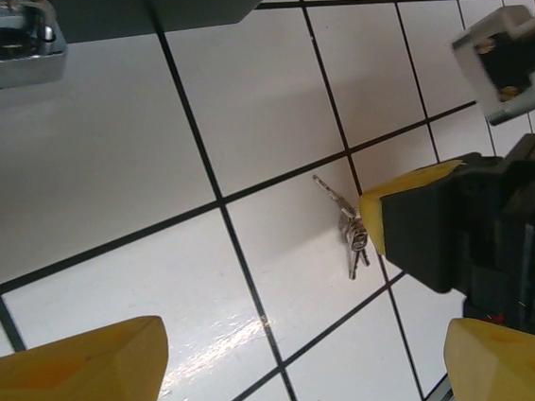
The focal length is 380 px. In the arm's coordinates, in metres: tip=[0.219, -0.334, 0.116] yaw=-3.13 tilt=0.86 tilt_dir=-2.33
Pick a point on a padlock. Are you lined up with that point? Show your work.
Padlock: pixel (24, 37)
Going straight down, the gripper lands at: (165, 292)
Gap right in the picture ≈ -0.061 m
Gap up in the picture ≈ 0.093 m
Picture right, in the arm's axes = (cos(yaw), sin(yaw)) = (cos(-3.13), sin(-3.13)) = (-1.000, -0.012)
Picture up, in the arm's axes = (-sin(yaw), cos(yaw)) = (0.012, -1.000)
Move = gap right × picture right + gap up × picture up = -0.061 × (-1.000, -0.012) + 0.093 × (0.012, -1.000) = (0.062, -0.092) m
Target = tip + move = (0.219, -0.334) + (0.062, -0.092) = (0.281, -0.426) m
Distance to move = √(0.062² + (-0.092)²) = 0.111 m
Lined up (within 0.02 m)? 0.111 ≥ 0.02, so no
